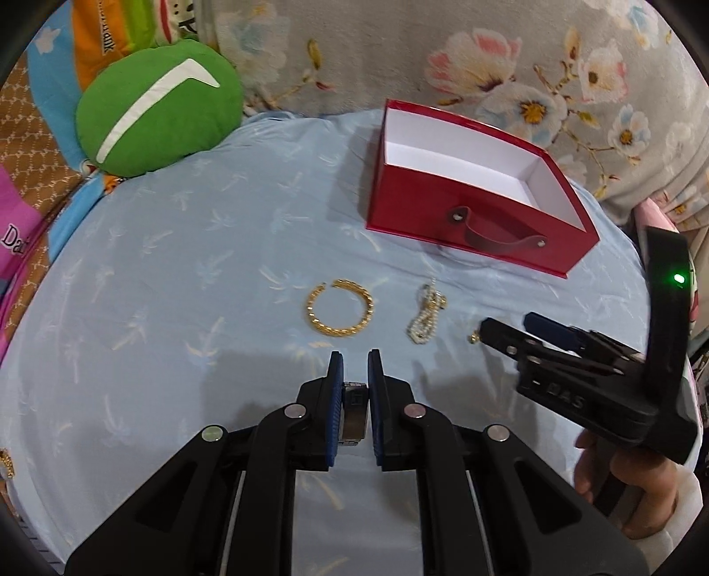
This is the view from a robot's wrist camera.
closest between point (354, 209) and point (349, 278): Point (349, 278)
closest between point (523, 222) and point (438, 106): Point (523, 222)
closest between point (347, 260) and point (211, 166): Point (347, 260)
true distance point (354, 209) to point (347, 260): 9 cm
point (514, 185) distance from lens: 45 cm
